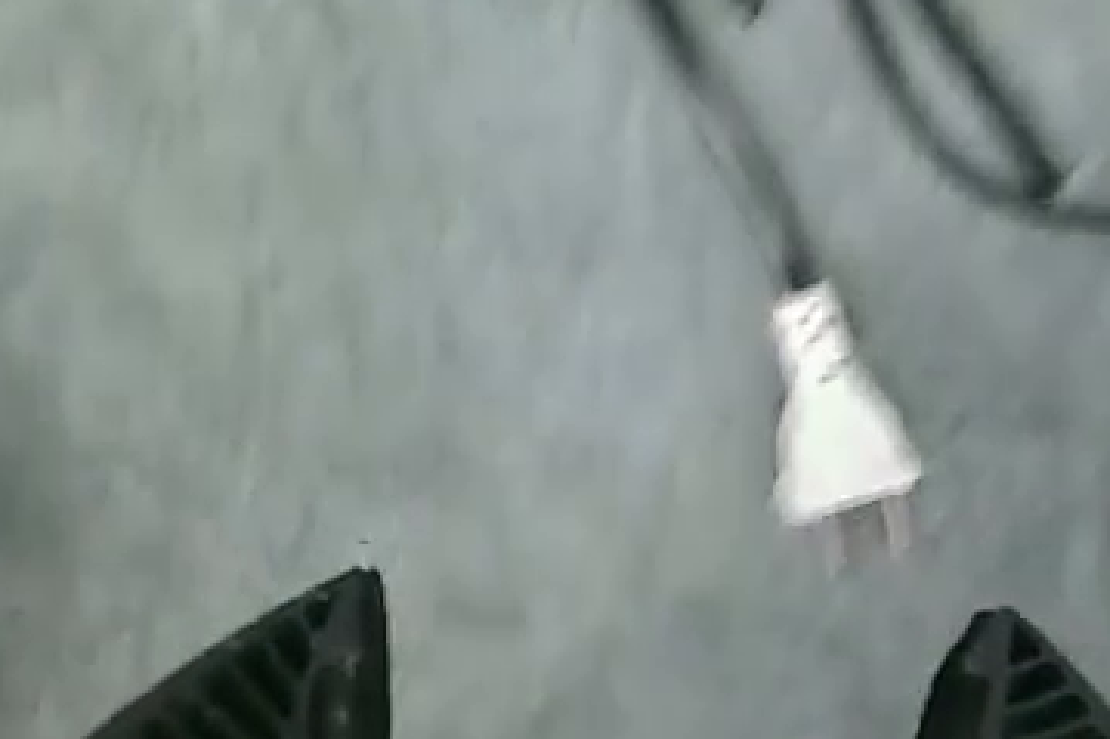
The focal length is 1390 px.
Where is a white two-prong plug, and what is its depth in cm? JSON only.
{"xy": [839, 443], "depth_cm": 25.6}
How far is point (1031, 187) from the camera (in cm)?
24.9
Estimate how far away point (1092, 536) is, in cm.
26.5
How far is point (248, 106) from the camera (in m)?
0.237
